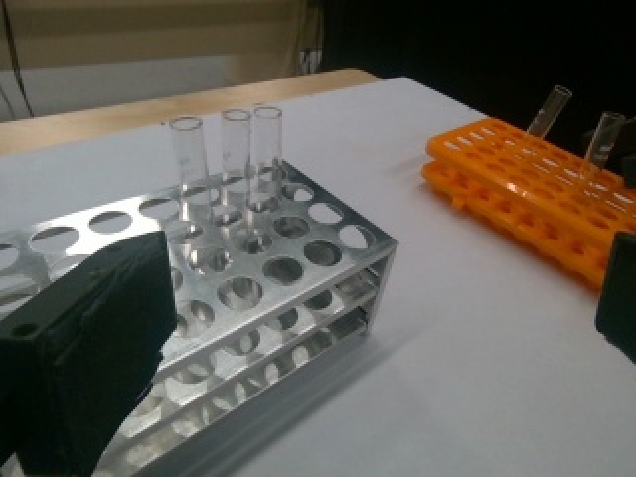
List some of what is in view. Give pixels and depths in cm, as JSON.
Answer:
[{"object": "metal rack", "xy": [247, 299], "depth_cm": 18.4}]

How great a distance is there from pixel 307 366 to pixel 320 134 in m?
0.306

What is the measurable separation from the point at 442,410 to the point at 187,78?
2.198 meters

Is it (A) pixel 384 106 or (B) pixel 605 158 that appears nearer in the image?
(B) pixel 605 158

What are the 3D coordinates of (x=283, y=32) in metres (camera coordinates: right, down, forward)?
(-0.141, -0.852, 1.791)

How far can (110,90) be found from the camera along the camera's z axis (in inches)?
77.47

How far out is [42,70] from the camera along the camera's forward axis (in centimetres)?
135.6

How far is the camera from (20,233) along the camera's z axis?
0.190 metres

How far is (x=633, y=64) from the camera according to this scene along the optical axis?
90.4 cm

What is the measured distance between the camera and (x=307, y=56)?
6.105ft

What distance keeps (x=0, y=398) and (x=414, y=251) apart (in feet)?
0.996

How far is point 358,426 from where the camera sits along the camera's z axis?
0.219 meters

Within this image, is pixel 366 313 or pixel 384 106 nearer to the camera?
pixel 366 313

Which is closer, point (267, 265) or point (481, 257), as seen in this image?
point (267, 265)

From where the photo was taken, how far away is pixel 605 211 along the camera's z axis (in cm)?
33.2

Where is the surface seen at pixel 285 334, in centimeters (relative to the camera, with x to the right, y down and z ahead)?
(-1.5, 4.5, 20.4)

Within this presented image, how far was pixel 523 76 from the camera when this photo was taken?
111.0cm

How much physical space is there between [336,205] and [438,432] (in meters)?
0.132
